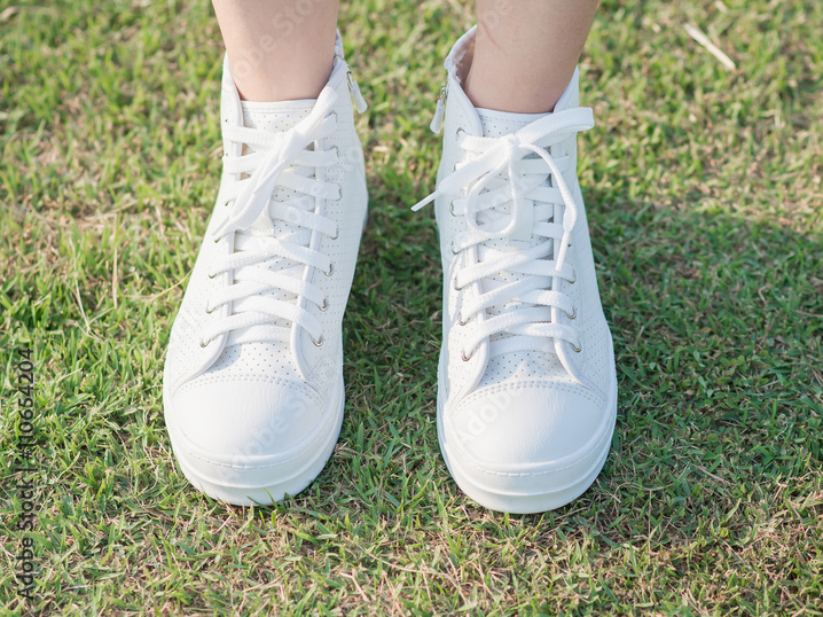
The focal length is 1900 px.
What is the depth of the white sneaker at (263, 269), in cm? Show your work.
Edge pixels: (337, 38), (281, 501)
Physical size across the view ≈ 26.2 cm
Size in pixels = √((337 - 281)² + (501 - 38)²) = 466 px
Distance = focal length × physical size / size in pixels = 1900 × 26.2 / 466 = 106.8 cm
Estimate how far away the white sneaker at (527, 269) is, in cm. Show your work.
Edge pixels: (473, 29), (515, 512)
Physical size across the view ≈ 27.4 cm
Size in pixels = √((515 - 473)² + (512 - 29)²) = 485 px
Distance = focal length × physical size / size in pixels = 1900 × 27.4 / 485 = 107.3 cm
